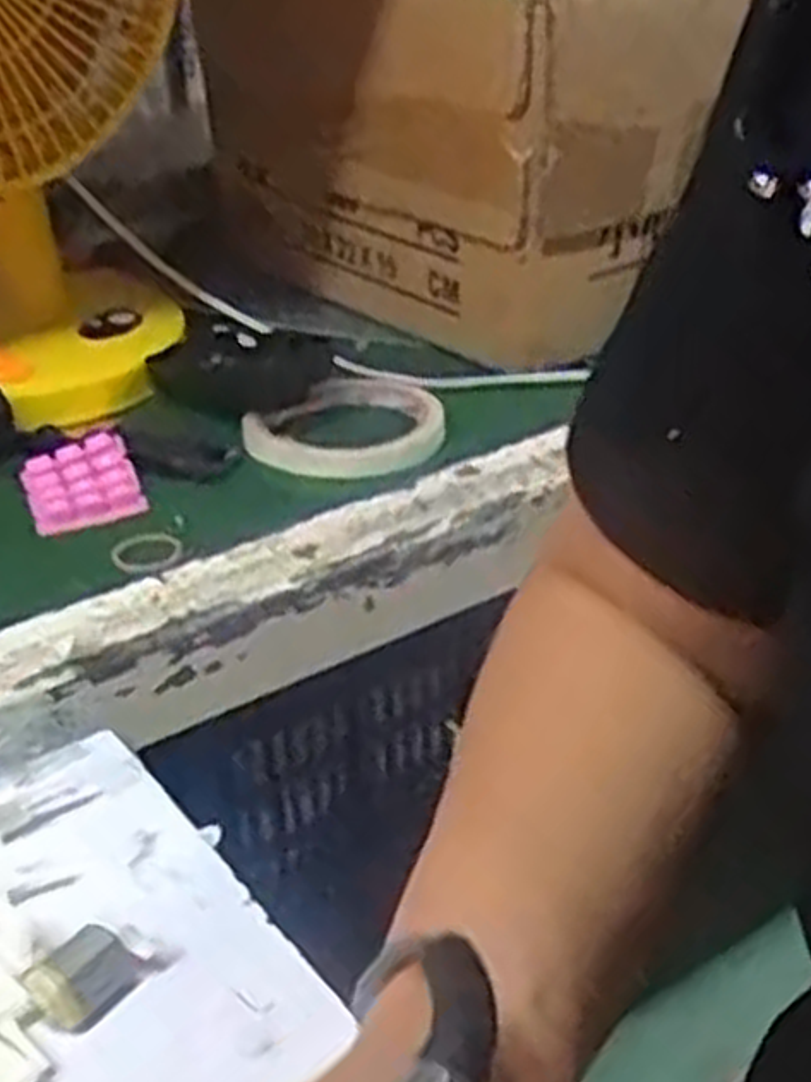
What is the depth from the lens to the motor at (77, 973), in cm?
36.9
